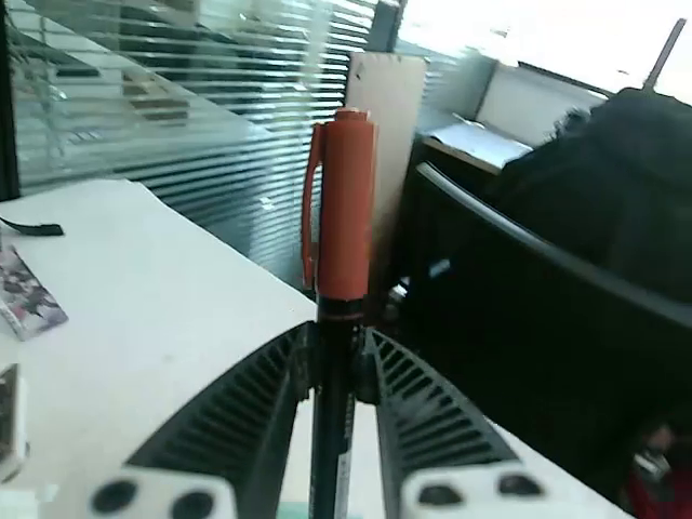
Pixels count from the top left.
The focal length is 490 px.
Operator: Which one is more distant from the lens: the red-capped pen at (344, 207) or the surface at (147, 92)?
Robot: The surface at (147, 92), I'd say.
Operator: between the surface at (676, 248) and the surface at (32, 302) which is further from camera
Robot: Farther: the surface at (676, 248)
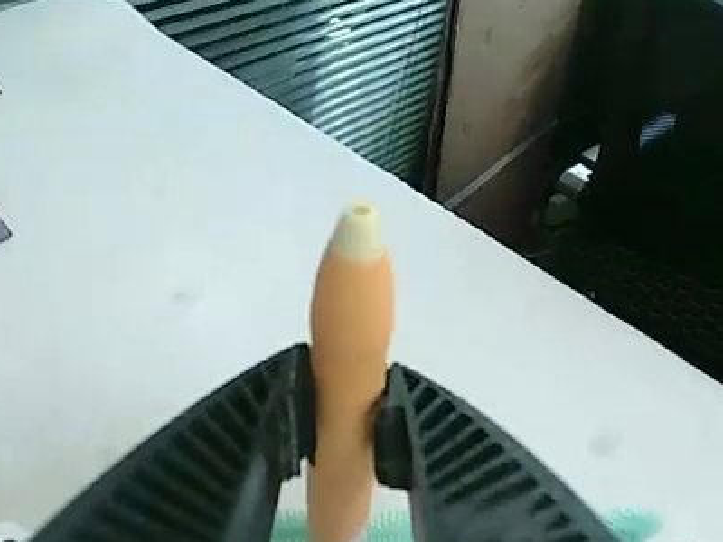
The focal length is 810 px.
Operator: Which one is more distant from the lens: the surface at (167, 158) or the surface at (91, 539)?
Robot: The surface at (167, 158), I'd say.
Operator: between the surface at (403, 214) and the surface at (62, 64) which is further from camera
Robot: Farther: the surface at (62, 64)
